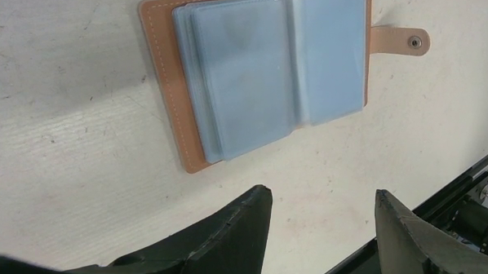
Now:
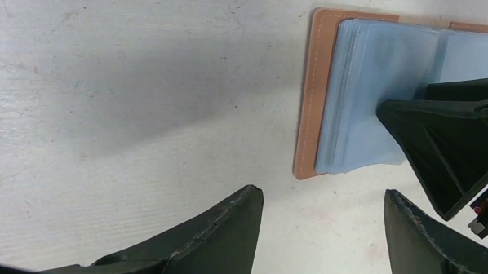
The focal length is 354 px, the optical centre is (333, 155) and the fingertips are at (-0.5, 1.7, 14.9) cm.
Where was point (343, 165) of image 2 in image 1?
[235, 148]
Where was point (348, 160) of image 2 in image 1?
[239, 141]
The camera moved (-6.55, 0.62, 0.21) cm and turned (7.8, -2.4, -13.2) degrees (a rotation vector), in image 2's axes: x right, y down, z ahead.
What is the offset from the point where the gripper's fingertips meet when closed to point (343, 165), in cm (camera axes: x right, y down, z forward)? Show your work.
Same point in image 1: (235, 148)
Lens distortion: small
Without the rotation = (235, 148) rotated by (-7.8, 2.4, 13.2) degrees = (249, 175)
Shift in x = 249 - 343 = -94 px
Pixels from centre = 249 - 333 = -84 px
Depth = (focal length * move right - pixels from centre * move ahead) / shift = (354 * (-6.55) - (-84) * 0.21) / (-94) = (-2318.7 - (-17.64)) / (-94) = -2301.06 / (-94) = 24.5 cm
Right of the camera = (x - centre x) * depth / focal length = (343 - 333) * 24.5 / 354 = 0.7 cm
Down from the camera = (y - centre y) * depth / focal length = (165 - 155) * 24.5 / 354 = 0.7 cm
From the fingertips = (right, down, depth) - fingertips = (0.7, 0.7, 24.5) - (-0.5, 1.7, 14.9) = (1.2, -1.0, 9.6) cm
If I closed now, would that point be between the fingertips? no
